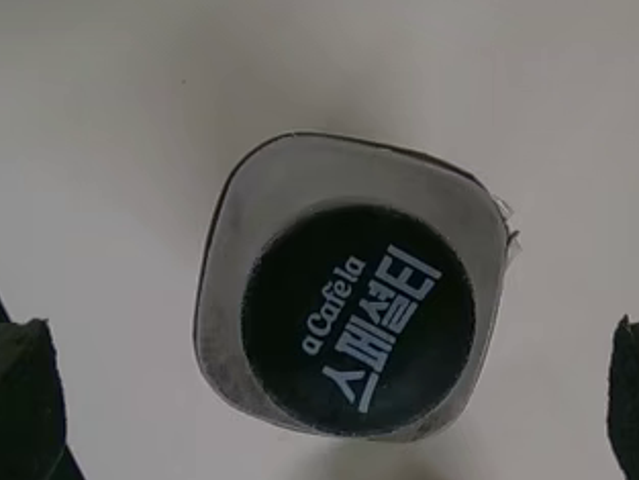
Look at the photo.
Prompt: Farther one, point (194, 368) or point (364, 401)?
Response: Point (194, 368) lies farther out.

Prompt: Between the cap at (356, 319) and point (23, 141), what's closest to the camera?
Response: The cap at (356, 319), I think.

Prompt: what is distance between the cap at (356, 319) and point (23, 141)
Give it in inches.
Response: 8.1 inches or so.

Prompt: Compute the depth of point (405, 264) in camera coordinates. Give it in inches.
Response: Somewhere near 5.1 inches.

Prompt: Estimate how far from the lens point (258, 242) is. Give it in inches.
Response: Somewhere near 6.3 inches.

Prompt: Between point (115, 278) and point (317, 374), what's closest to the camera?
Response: Point (317, 374) is closer.

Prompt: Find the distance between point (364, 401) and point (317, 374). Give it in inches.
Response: Approximately 0.3 inches.

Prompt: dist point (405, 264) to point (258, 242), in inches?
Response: 1.6 inches or so.

